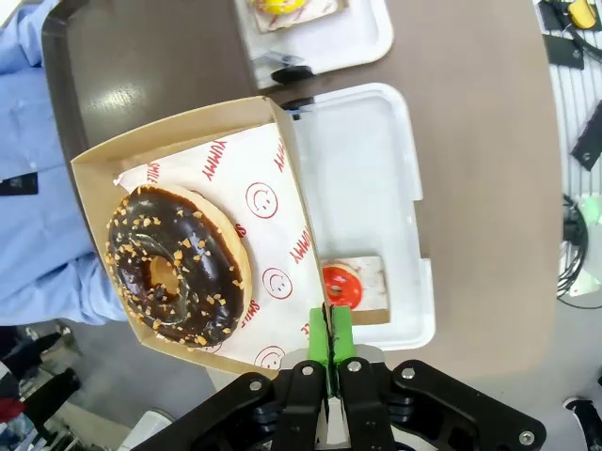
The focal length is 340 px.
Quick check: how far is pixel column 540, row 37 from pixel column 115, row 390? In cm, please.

about 368.6 centimetres

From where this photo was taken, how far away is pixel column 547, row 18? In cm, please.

about 43.2 centimetres

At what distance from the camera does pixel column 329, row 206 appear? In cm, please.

about 54.5 centimetres

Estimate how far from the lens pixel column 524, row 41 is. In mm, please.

about 374 millimetres

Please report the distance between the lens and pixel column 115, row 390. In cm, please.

about 270.5 centimetres

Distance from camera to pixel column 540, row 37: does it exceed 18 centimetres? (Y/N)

Y

